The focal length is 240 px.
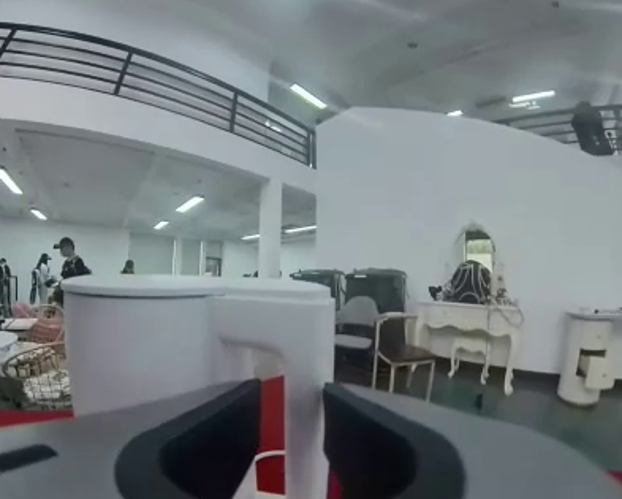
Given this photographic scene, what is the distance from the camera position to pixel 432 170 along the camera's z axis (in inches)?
103.06

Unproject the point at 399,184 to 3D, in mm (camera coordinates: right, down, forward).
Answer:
(1106, -818, 2878)

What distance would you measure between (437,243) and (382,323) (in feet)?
3.857

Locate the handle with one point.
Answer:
[293, 390]

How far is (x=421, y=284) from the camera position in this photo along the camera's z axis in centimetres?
254.5

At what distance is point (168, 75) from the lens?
2.321 m

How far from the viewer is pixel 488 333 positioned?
178.1cm

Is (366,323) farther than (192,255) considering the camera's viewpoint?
No

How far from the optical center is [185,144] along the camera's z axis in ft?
7.864

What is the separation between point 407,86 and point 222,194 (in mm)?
5527

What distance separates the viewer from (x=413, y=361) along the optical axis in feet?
5.023

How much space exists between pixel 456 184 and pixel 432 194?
11.22 inches

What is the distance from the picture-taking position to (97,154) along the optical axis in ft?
7.910

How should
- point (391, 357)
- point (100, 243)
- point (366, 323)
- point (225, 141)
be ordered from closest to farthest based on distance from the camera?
point (391, 357) → point (366, 323) → point (225, 141) → point (100, 243)

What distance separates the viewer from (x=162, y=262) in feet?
21.054

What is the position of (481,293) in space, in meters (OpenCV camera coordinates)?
(1.502, 0.361, 1.833)

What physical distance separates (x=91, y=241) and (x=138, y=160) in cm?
422.2

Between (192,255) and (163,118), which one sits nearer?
(163,118)
